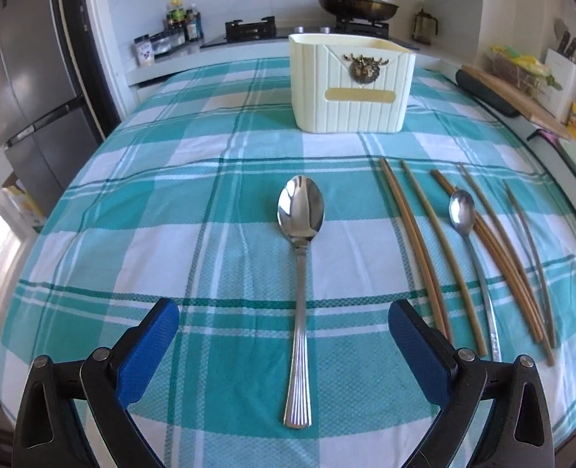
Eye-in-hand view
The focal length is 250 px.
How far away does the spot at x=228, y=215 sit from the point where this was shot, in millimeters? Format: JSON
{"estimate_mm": 233}
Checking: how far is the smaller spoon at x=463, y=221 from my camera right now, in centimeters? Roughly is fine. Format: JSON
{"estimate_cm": 21}
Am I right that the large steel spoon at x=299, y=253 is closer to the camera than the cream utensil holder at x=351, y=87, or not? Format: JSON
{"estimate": true}
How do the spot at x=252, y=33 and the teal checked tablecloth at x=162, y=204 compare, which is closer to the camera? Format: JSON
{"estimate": "teal checked tablecloth at x=162, y=204"}
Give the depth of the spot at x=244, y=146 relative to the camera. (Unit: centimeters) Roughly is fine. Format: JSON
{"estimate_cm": 31}
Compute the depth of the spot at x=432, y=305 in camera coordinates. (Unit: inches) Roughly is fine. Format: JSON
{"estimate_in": 7}
